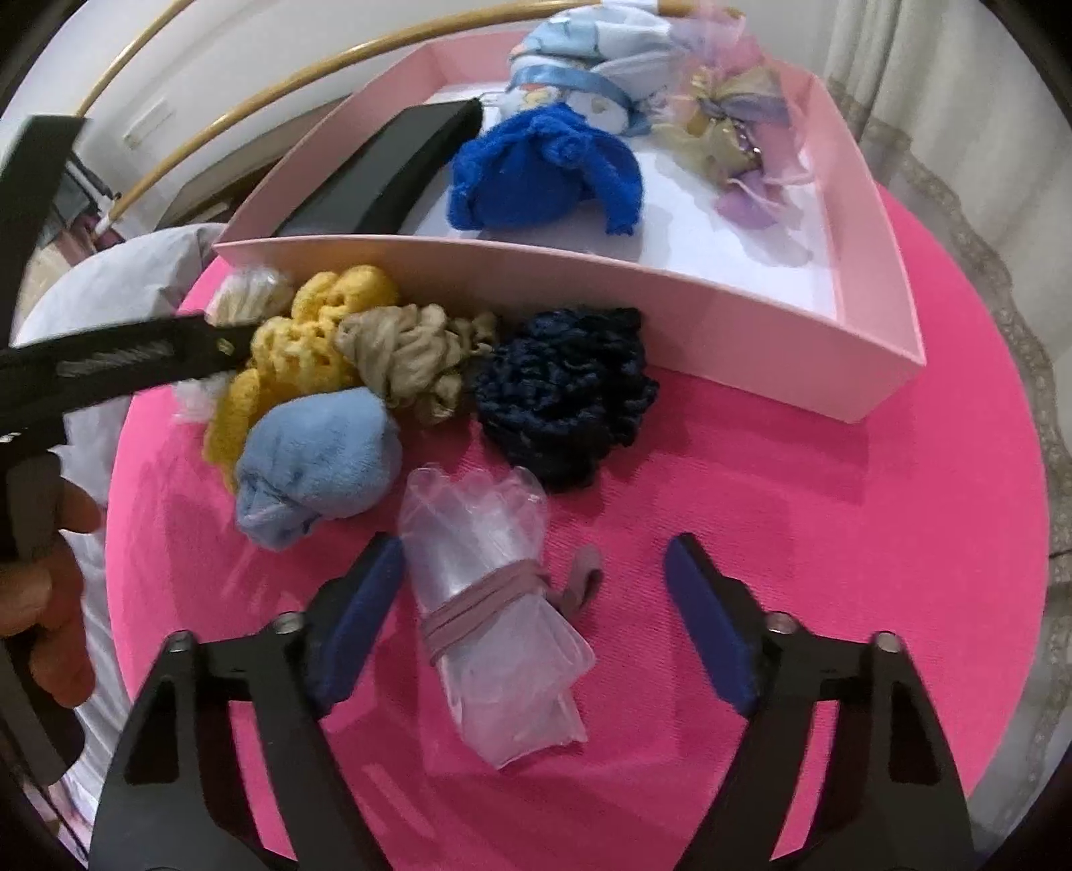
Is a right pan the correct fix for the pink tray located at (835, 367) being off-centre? yes
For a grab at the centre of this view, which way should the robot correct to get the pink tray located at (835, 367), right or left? right
